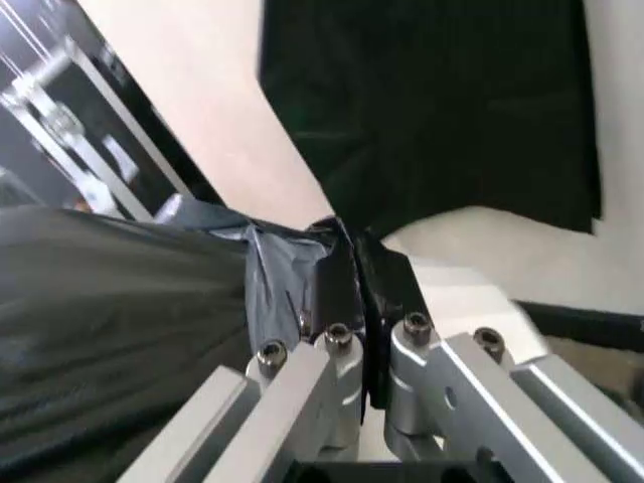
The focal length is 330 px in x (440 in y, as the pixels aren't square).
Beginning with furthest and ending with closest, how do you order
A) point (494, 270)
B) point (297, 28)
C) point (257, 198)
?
point (257, 198) > point (494, 270) > point (297, 28)

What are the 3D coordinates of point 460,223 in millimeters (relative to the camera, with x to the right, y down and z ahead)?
(203, -18, 458)

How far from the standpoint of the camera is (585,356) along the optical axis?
1.464 ft

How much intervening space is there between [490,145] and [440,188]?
85 mm

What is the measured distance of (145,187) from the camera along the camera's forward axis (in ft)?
3.79

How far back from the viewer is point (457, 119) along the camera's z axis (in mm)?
330

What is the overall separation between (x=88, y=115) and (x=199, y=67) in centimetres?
69.0

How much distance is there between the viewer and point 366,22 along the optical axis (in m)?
0.31

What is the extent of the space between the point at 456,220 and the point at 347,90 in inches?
8.49

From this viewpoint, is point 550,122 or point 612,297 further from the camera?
point 612,297

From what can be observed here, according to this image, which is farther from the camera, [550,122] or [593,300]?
[593,300]

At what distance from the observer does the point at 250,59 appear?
48.5cm

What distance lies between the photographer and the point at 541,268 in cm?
42.6

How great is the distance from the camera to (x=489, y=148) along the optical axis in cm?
33.0

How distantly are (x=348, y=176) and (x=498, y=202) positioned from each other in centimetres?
18.0

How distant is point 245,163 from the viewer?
0.68 meters

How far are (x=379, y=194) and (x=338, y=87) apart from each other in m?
0.12

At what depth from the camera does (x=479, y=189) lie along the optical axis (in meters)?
0.37

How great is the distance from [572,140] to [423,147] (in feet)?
0.46

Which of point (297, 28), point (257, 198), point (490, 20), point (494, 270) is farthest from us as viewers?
point (257, 198)

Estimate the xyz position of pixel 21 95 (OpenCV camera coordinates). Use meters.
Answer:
(-0.828, -0.307, 0.917)

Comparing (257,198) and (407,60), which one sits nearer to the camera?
(407,60)

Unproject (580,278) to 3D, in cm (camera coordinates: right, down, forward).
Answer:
(33.0, 3.5, 40.2)
